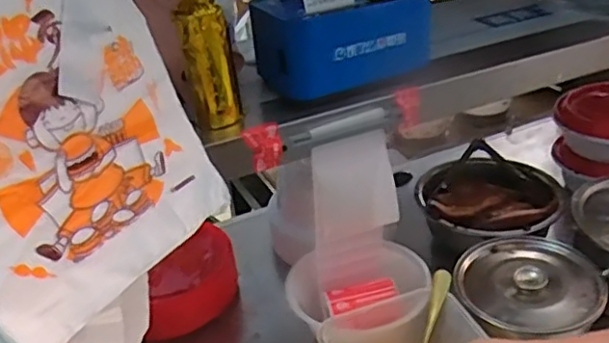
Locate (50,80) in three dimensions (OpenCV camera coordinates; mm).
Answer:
(-181, -65, 454)

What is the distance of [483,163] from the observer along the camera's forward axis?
37.82 inches

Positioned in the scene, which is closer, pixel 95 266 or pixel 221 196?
pixel 95 266

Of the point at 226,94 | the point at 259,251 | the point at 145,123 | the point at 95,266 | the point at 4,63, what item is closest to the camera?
the point at 4,63

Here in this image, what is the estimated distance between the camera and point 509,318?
2.136ft

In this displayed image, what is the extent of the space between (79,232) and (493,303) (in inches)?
17.11

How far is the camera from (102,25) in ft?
1.63

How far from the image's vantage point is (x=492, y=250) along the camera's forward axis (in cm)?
75.3

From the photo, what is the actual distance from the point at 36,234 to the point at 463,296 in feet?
1.43

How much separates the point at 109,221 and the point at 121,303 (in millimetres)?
105

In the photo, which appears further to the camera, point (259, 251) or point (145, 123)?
point (259, 251)

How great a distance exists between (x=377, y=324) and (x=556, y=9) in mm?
543

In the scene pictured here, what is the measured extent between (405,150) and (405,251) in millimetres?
600

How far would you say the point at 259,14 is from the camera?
25.95 inches

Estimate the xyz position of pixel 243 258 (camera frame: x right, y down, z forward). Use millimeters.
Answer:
(-97, 138, 999)

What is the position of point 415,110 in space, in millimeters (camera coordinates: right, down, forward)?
(123, -68, 685)

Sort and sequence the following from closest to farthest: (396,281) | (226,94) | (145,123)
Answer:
(145,123), (226,94), (396,281)

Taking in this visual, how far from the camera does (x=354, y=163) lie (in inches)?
25.98

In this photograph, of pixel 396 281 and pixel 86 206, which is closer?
pixel 86 206

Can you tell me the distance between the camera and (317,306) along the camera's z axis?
767mm

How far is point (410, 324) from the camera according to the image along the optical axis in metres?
0.69

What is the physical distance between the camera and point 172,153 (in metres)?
0.54

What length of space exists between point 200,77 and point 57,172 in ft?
0.62
